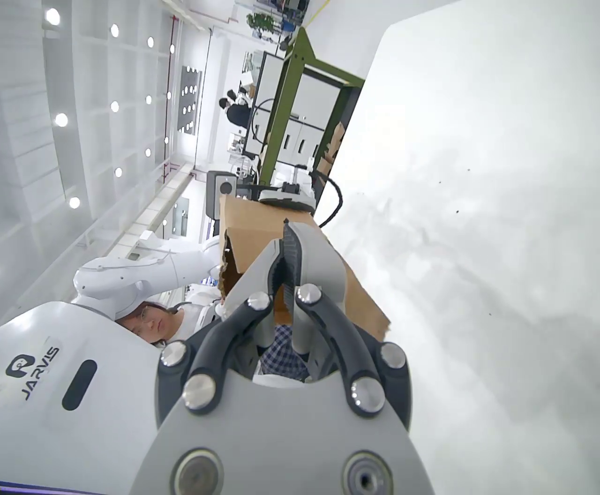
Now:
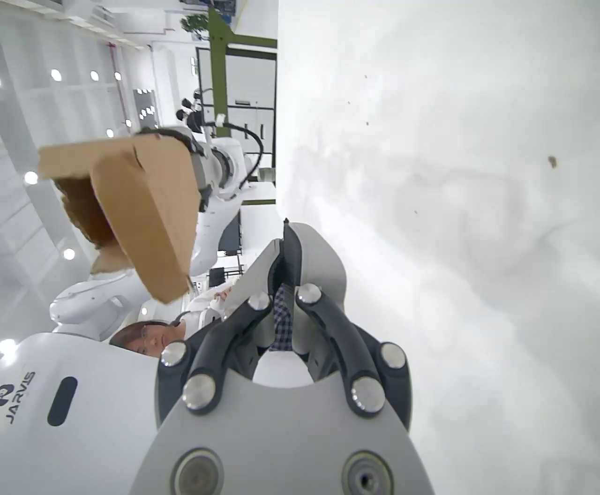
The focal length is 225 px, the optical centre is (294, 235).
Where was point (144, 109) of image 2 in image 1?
[187, 87]
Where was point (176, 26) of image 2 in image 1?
[241, 19]
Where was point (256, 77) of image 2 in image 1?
[318, 98]
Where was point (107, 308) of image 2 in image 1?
[130, 290]
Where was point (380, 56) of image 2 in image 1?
[488, 163]
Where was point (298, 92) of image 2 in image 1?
[375, 143]
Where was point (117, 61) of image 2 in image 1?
[176, 35]
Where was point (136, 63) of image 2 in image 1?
[193, 42]
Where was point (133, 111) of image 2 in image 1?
[177, 86]
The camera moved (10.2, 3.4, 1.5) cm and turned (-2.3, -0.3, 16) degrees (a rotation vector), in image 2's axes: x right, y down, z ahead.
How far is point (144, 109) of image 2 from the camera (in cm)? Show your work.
Match in image 1: (187, 87)
Lens distortion: too large to triangulate
Depth ≈ 565.0 cm
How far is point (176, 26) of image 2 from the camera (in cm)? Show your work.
Match in image 1: (241, 19)
Lens distortion: too large to triangulate
Depth ≈ 456.1 cm
